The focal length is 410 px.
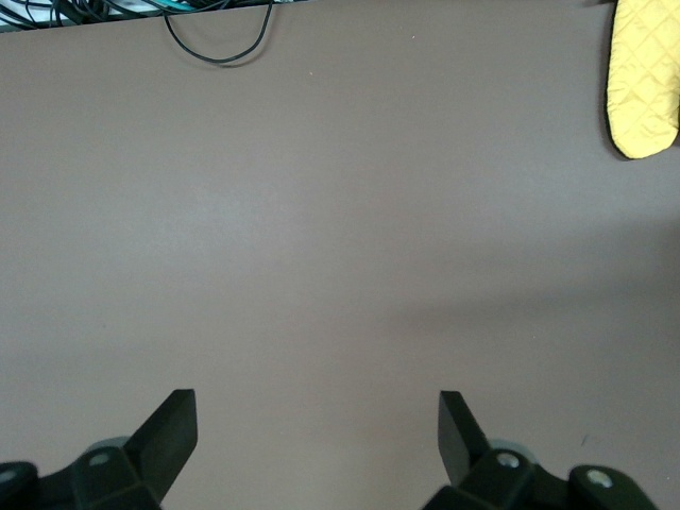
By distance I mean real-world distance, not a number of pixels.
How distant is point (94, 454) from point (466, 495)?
95mm

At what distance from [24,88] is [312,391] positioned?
62.1cm

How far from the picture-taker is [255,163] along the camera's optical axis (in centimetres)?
60.4

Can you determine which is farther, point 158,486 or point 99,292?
point 99,292

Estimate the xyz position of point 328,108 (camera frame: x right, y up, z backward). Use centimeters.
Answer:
(-2.1, 21.9, -59.7)

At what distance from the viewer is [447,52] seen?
0.588 metres

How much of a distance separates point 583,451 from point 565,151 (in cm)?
45.2

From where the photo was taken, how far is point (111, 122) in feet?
1.984

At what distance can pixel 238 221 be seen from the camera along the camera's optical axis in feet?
2.002

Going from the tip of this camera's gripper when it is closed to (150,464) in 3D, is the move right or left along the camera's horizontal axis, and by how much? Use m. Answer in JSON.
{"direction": "left", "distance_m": 0.045}

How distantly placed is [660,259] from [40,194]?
3.042 ft

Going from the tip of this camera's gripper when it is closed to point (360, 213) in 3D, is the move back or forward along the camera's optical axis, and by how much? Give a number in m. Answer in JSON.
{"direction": "forward", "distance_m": 0.441}

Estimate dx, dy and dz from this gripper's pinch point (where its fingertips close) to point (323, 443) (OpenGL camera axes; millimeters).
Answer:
(-20, -220, -465)

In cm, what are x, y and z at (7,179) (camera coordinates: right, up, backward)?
(-50.4, 12.1, -61.3)

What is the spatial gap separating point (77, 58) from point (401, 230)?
0.538 metres

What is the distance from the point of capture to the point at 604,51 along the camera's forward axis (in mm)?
583

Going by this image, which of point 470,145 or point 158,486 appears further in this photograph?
point 470,145

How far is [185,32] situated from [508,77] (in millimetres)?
472

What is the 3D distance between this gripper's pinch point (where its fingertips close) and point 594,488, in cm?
9.9

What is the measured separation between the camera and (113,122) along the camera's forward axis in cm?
60.5

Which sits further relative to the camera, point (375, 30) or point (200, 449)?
point (200, 449)

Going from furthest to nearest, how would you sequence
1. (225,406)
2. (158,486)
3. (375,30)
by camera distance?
(225,406) > (375,30) > (158,486)

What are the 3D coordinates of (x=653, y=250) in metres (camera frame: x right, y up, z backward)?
(0.457, 0.014, -0.600)

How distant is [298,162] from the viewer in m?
0.603

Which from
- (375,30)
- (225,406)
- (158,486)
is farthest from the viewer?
(225,406)

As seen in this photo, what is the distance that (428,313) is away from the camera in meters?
0.613

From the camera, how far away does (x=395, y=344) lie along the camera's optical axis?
0.617 m
